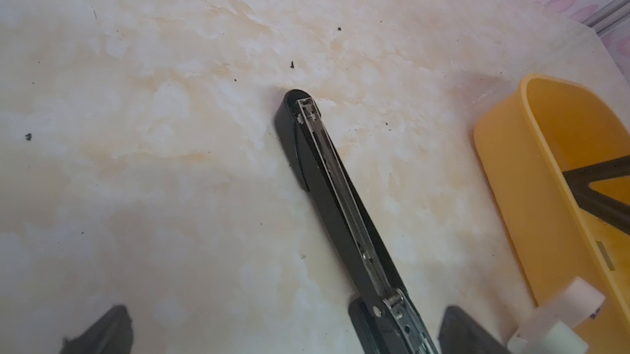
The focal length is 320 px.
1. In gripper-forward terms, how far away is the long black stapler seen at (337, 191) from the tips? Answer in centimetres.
roughly 11.4cm
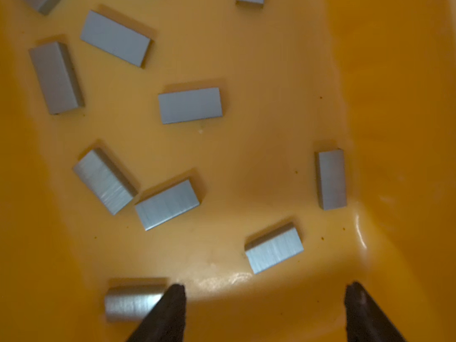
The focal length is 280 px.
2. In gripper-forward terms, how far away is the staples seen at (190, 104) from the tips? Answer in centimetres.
roughly 5.7cm
